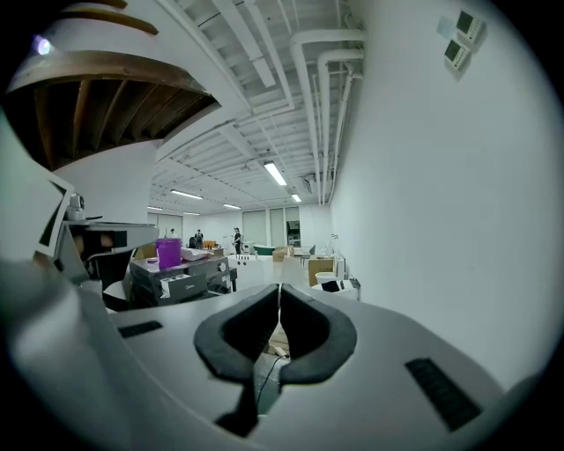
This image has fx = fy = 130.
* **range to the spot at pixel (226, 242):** 545 cm
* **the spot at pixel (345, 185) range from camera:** 237 cm
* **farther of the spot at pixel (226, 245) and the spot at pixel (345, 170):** the spot at pixel (226, 245)
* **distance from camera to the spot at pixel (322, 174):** 278 cm
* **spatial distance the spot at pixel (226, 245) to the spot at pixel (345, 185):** 504 cm
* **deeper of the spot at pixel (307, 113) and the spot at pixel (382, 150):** the spot at pixel (307, 113)
